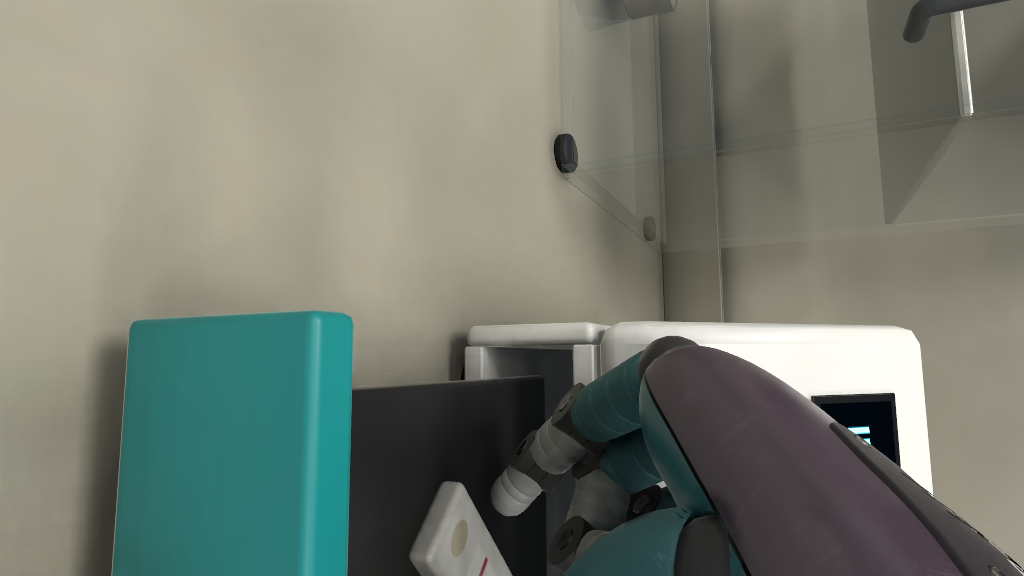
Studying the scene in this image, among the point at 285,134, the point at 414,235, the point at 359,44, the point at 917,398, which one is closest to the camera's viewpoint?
the point at 285,134

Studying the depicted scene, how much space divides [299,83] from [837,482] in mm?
161

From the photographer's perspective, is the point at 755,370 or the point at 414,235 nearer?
the point at 755,370

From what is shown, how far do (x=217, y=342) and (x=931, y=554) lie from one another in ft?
0.349

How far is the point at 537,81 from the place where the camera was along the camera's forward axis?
0.337 meters

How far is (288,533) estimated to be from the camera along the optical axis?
3.43 inches

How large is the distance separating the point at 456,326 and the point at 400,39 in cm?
11.0

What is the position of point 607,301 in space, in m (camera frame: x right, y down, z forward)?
(0.071, 0.010, 0.442)

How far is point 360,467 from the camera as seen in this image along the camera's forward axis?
0.144m

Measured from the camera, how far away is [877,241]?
0.581 m

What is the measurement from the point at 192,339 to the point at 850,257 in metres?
0.627

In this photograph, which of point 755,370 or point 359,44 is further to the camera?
point 359,44

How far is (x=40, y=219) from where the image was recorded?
0.108 metres

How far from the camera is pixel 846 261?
0.591 meters

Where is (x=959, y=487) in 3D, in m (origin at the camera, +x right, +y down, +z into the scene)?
(0.403, 0.180, 0.534)

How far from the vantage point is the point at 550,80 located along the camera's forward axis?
1.172 ft

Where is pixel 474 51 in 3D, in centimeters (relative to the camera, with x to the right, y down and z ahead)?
(-1.7, -10.7, 26.9)

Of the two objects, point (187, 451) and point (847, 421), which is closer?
point (187, 451)

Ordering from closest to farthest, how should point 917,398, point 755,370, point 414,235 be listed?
point 755,370 → point 414,235 → point 917,398

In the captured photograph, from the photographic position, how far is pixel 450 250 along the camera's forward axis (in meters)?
0.239

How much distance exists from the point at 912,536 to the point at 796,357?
153mm

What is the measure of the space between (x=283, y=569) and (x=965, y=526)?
3.87 inches

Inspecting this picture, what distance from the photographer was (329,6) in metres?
0.182
